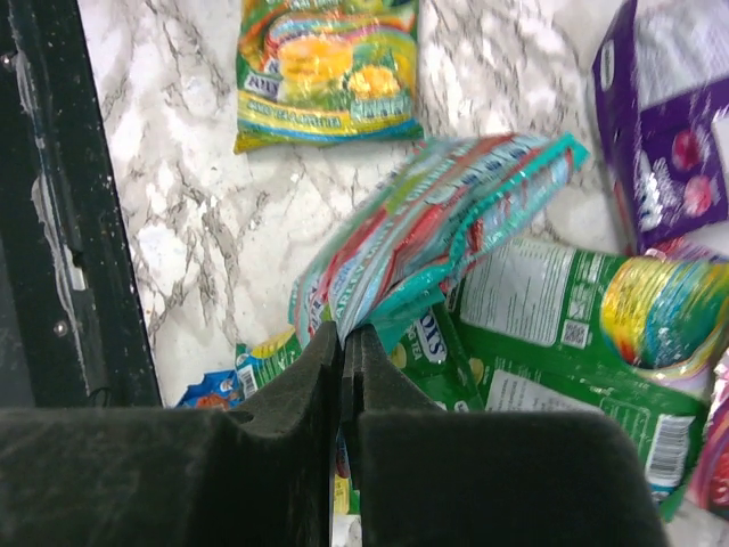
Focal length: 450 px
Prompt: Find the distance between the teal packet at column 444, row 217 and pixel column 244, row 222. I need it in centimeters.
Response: Straight line: 22.4 cm.

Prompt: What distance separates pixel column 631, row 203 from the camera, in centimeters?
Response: It's about 23.2 cm away.

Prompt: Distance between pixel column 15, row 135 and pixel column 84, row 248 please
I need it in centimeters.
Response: ~12.3 cm

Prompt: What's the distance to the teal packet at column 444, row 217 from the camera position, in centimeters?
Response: The depth is 13.4 cm.

